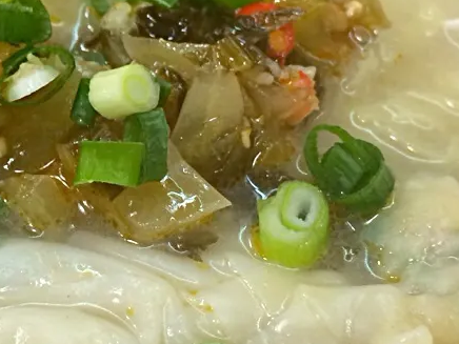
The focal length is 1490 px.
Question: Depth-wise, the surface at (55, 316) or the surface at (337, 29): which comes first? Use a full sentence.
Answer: Measured from the camera, the closer of the surface at (55, 316) and the surface at (337, 29) is the surface at (55, 316).

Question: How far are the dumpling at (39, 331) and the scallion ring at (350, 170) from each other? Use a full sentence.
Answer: The distance of the dumpling at (39, 331) from the scallion ring at (350, 170) is about 2.2 inches.

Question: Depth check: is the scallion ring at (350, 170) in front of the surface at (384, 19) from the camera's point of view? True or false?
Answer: true

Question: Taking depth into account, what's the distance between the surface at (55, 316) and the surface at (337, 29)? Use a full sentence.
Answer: The Euclidean distance from the surface at (55, 316) to the surface at (337, 29) measures 2.9 inches.

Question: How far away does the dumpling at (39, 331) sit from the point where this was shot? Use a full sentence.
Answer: The camera is separated from the dumpling at (39, 331) by 8.6 inches.

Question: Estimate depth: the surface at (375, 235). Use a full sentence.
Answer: The image puts the surface at (375, 235) at a depth of 9.2 inches.

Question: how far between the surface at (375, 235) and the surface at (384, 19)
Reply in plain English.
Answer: Straight-line distance, the surface at (375, 235) to the surface at (384, 19): 2.0 inches.

